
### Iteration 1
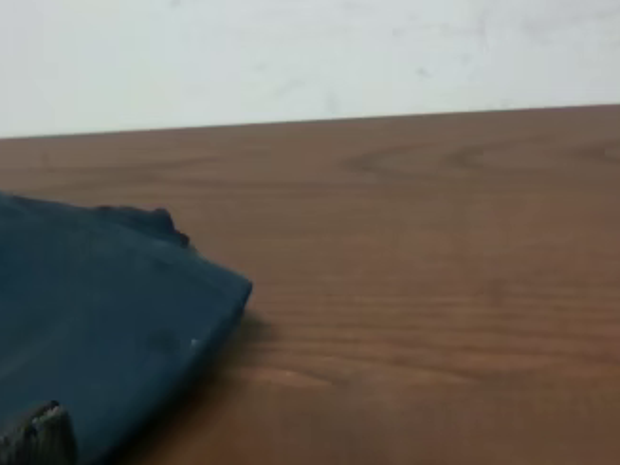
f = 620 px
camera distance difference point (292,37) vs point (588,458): 0.309 m
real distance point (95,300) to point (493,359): 0.199 m

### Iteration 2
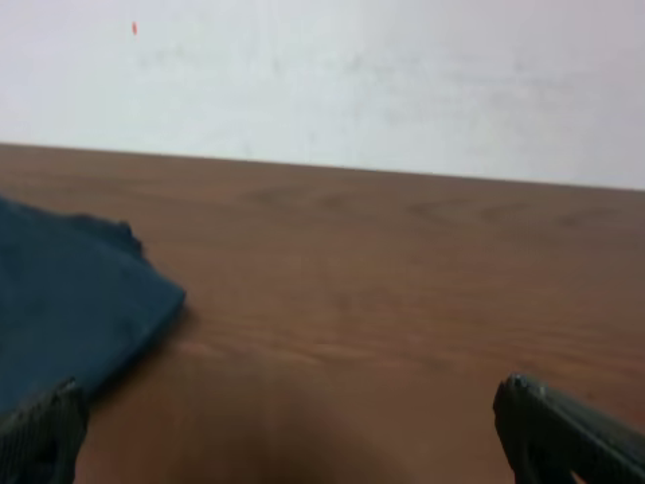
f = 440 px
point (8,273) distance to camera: 0.294 m
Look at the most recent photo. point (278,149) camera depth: 0.613 m
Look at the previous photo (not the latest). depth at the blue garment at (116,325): 0.276 m
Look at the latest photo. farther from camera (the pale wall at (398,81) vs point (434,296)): the pale wall at (398,81)
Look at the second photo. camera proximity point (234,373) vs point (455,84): point (234,373)
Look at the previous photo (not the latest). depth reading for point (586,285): 0.360 m
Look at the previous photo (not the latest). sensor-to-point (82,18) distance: 0.590 m
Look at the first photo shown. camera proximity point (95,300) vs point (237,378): point (95,300)
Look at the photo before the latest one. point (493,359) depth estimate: 0.321 m
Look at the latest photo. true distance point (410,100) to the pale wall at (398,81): 0.031 m
